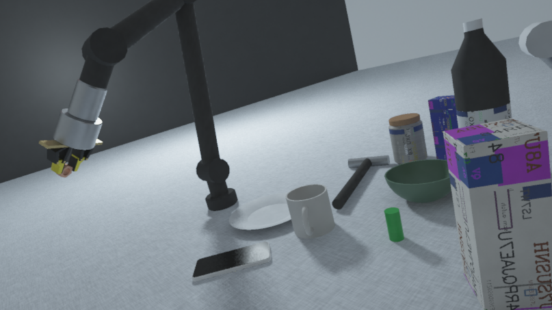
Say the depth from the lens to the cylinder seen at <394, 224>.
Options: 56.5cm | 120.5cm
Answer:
56.5cm
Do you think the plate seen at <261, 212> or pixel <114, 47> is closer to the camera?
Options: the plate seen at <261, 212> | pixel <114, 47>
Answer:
pixel <114, 47>
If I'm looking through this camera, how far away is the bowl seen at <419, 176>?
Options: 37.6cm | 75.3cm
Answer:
75.3cm
